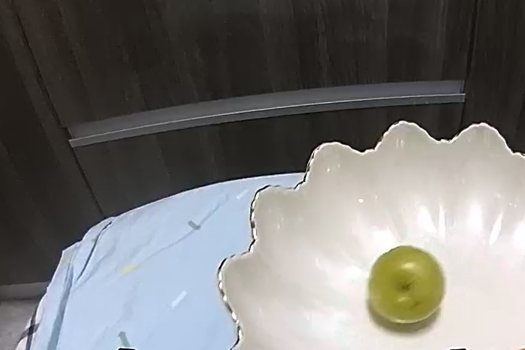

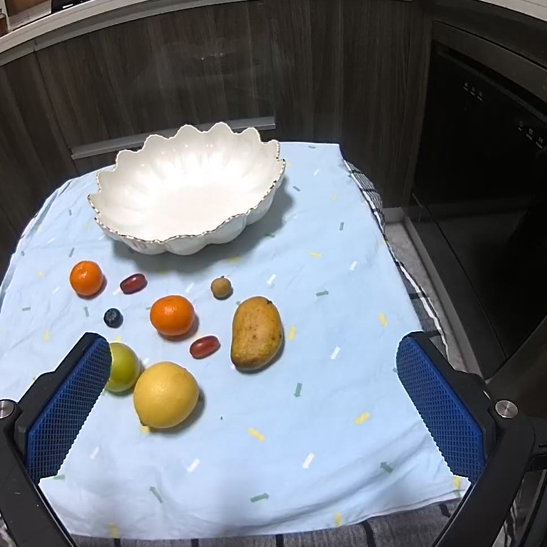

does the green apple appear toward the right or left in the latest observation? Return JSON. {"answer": "left"}
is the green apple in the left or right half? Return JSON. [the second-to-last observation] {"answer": "right"}
